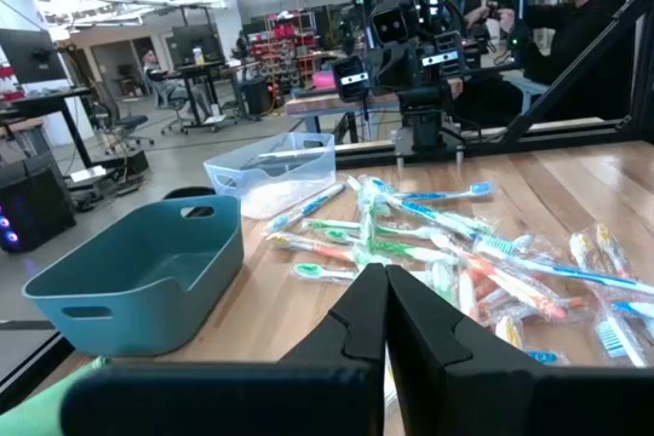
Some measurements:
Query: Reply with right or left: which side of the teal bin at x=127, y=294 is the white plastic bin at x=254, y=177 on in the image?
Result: right
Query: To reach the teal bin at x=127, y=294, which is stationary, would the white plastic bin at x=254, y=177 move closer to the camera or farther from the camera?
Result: closer
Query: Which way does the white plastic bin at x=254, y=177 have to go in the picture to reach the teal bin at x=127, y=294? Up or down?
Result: down
